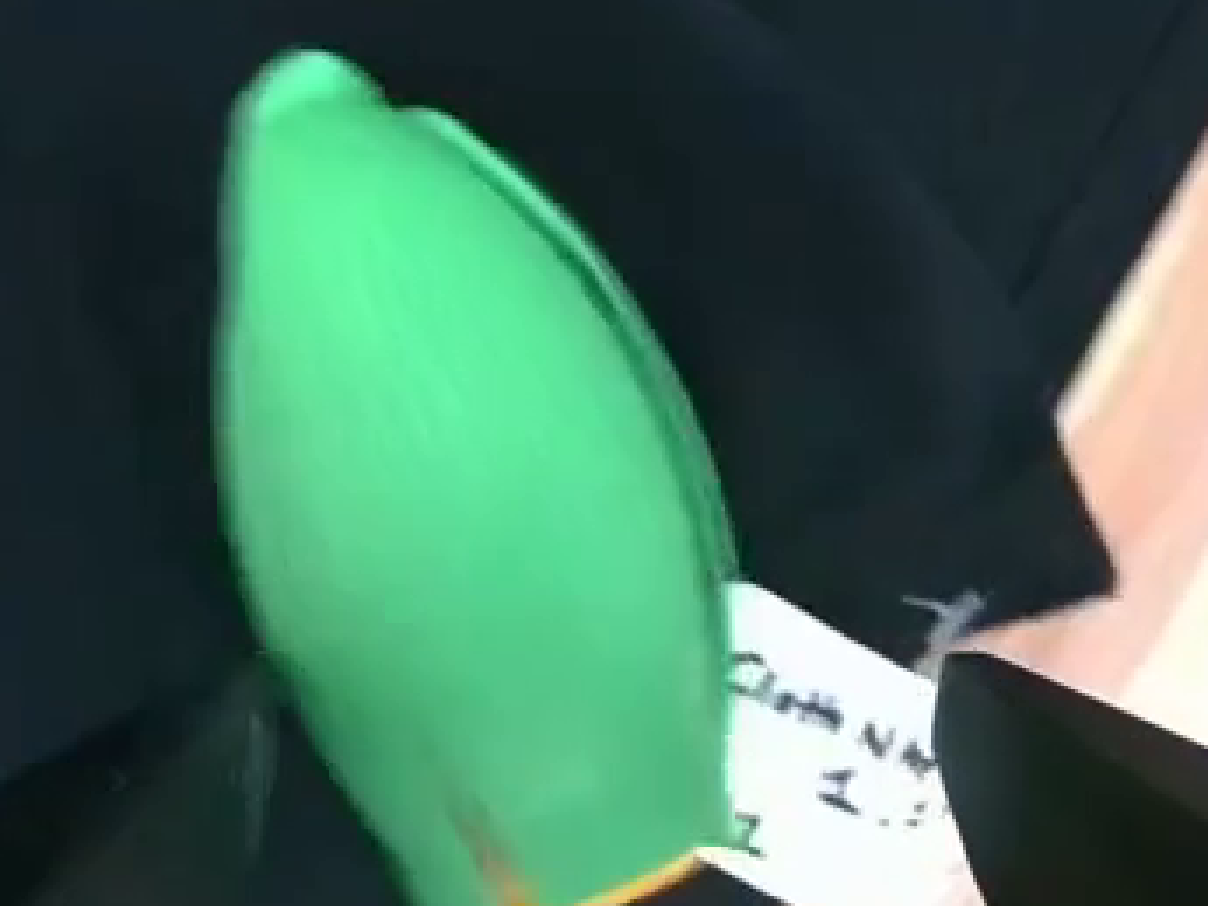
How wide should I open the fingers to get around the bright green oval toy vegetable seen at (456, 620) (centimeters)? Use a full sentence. For the bright green oval toy vegetable seen at (456, 620), the width is 5.0 cm.
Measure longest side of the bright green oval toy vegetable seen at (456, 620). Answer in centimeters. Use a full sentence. The estimated length of the bright green oval toy vegetable seen at (456, 620) is 9.5 cm.
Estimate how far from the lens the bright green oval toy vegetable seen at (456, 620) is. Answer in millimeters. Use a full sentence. Looking through the camera, the bright green oval toy vegetable seen at (456, 620) is about 109 mm away.
